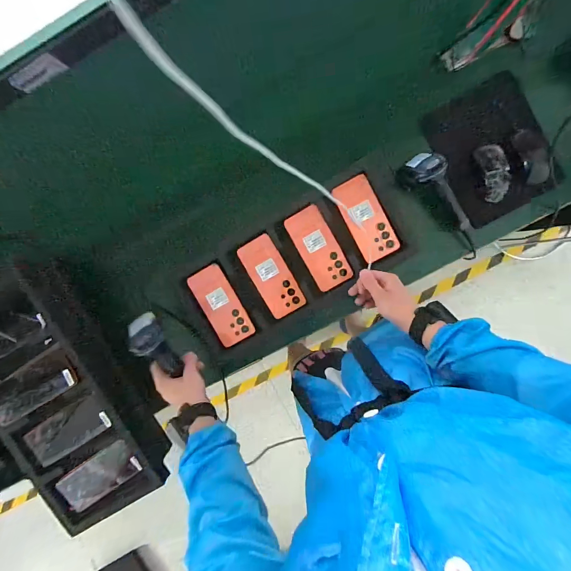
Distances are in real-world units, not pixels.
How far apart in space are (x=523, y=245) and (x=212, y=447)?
5.196 feet

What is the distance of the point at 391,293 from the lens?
55.3cm

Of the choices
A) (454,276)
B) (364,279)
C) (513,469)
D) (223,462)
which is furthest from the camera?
(454,276)

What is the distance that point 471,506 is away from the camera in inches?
9.44

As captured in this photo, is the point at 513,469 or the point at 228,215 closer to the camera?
the point at 513,469

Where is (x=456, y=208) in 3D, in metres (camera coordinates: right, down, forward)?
(0.348, -0.158, 0.643)

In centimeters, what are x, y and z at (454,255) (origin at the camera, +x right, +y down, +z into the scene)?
(36.0, -6.5, 67.3)

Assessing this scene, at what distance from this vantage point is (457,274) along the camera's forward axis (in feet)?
4.884

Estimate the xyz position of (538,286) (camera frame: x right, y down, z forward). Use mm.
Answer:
(1171, 4, 1460)

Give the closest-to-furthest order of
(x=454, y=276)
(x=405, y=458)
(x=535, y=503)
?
(x=535, y=503)
(x=405, y=458)
(x=454, y=276)

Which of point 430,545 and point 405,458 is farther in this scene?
point 405,458

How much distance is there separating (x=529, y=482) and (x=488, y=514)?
3.9cm

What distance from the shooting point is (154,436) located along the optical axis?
68.0 centimetres

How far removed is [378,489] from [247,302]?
0.482m

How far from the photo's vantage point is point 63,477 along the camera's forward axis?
635mm

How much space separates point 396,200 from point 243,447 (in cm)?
126.4

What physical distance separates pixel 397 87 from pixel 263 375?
4.155ft

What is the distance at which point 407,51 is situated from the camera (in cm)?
55.4

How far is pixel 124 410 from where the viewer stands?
625 mm

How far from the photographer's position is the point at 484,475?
0.837 ft

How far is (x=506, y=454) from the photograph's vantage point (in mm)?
261

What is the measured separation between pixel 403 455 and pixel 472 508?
73 millimetres

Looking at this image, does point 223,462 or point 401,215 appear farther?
point 401,215
